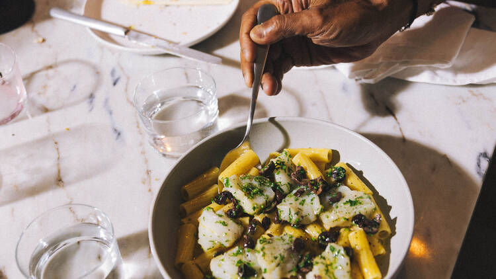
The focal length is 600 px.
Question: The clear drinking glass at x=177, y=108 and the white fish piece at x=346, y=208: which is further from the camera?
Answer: clear drinking glass

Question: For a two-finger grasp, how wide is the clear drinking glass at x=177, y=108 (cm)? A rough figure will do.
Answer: 9

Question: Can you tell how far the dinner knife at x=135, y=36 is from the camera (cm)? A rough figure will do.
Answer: 67

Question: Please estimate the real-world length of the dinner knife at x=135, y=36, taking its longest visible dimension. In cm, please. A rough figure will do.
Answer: 20

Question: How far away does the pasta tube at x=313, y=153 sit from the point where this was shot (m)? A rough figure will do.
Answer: 0.54

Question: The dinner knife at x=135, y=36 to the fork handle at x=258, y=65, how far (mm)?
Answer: 180

